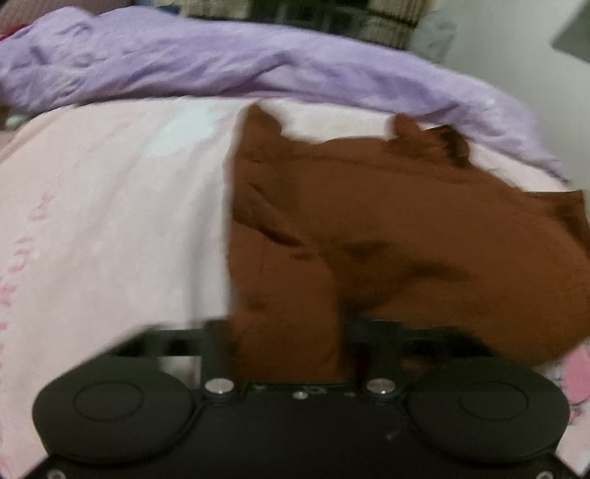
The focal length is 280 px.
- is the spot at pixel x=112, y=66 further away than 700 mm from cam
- no
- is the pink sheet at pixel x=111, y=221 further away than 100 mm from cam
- yes
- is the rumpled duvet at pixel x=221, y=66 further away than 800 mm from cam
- no
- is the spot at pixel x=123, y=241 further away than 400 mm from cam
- no
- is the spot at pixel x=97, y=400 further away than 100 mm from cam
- no
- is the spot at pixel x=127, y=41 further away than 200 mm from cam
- yes
